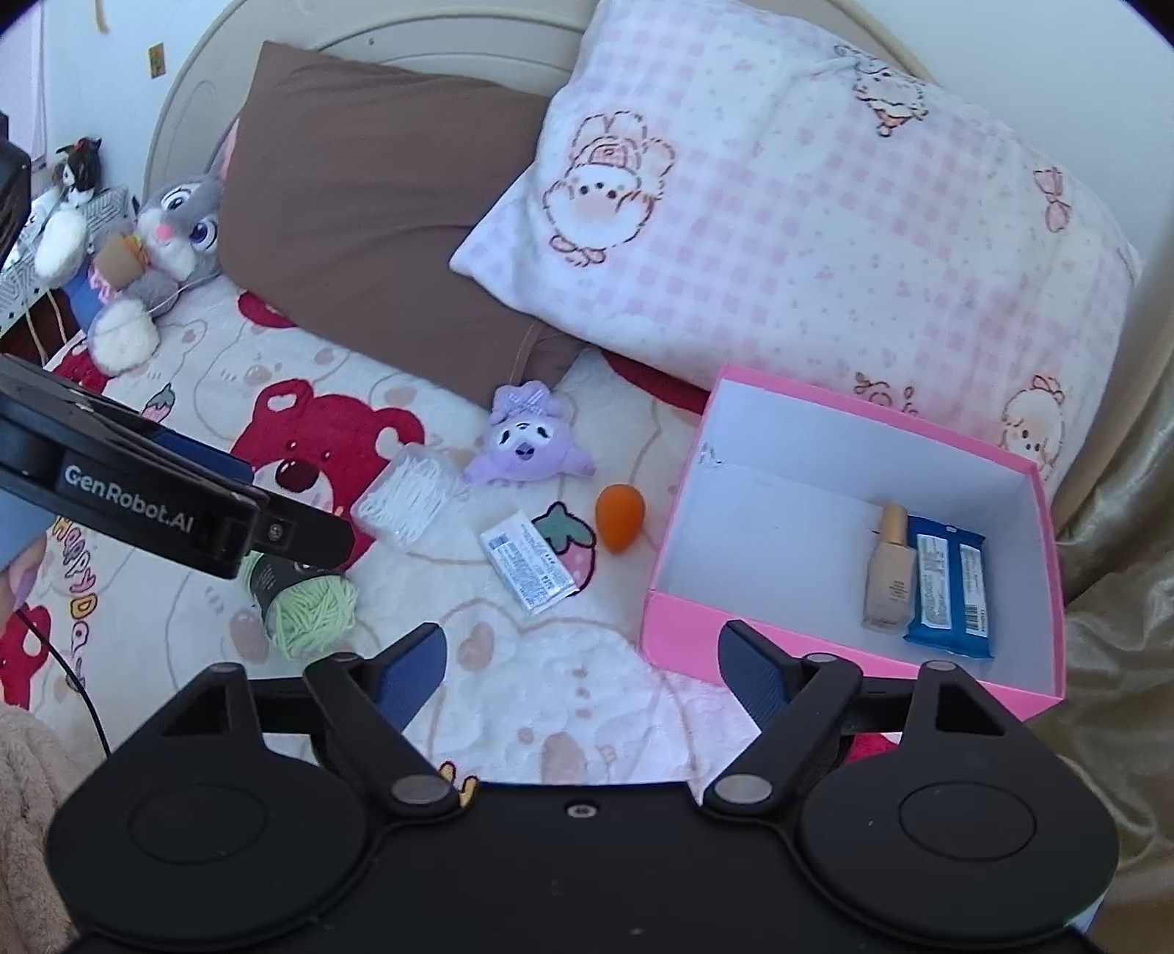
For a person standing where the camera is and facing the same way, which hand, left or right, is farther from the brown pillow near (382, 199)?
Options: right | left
right
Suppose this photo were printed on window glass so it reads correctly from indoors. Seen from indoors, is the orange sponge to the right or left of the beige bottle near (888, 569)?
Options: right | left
left
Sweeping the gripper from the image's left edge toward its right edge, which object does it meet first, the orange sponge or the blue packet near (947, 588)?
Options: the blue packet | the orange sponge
the orange sponge
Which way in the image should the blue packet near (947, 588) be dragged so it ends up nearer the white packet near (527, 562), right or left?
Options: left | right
left
